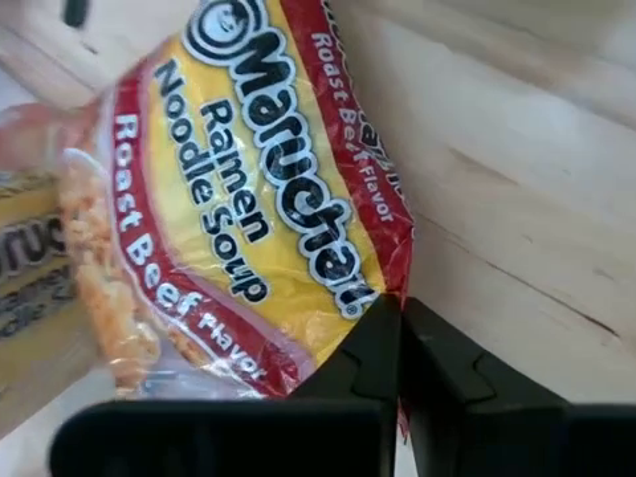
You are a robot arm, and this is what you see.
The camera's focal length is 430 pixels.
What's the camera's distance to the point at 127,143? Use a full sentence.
Looking through the camera, the point at 127,143 is about 12.2 cm away.

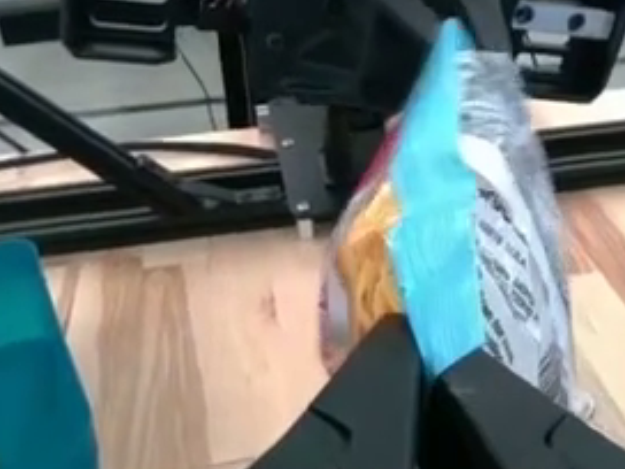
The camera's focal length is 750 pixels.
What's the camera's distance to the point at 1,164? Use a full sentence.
Looking through the camera, the point at 1,164 is about 68.0 cm away.

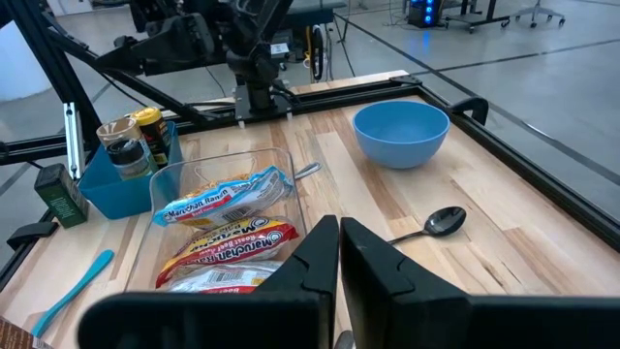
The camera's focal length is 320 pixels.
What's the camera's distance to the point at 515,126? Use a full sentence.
Looking through the camera, the point at 515,126 is about 229.0 cm away.

